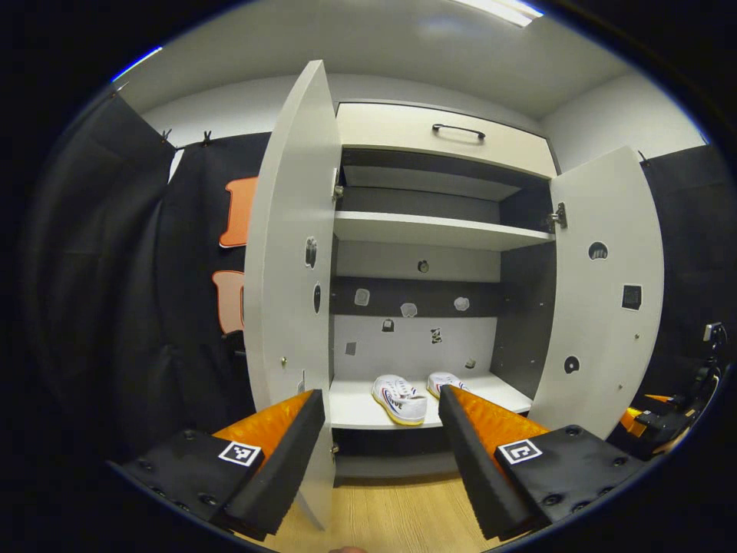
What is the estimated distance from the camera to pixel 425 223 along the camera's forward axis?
0.46 meters

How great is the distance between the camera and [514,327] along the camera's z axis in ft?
1.96

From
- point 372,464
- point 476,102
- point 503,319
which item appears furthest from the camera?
point 476,102

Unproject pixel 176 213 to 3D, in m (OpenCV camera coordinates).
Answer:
(-0.755, -0.280, 0.718)

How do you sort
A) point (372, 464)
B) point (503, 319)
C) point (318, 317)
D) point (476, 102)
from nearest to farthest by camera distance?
point (318, 317) < point (372, 464) < point (503, 319) < point (476, 102)

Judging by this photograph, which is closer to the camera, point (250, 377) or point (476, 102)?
point (250, 377)

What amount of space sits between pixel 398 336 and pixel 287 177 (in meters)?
0.63

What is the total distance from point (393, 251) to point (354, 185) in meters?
0.26

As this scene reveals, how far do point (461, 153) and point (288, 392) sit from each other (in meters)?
0.55

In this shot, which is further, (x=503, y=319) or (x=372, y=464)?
(x=503, y=319)

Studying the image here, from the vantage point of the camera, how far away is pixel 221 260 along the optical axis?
0.77 meters

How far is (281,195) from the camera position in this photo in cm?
17.0

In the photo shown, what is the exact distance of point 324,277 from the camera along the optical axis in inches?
14.39

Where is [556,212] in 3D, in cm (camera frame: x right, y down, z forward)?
(41.7, -16.6, 41.4)

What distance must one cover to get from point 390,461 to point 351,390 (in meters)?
0.27

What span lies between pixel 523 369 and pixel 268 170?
710mm

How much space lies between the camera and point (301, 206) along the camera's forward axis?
0.23 metres

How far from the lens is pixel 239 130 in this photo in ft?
2.91

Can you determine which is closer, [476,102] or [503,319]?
[503,319]

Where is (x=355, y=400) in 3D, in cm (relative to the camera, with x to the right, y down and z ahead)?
(-3.4, 34.1, 52.7)

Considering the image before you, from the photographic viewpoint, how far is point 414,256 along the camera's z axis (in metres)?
0.72

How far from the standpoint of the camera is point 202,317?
76.8 cm

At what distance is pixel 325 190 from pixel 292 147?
158mm
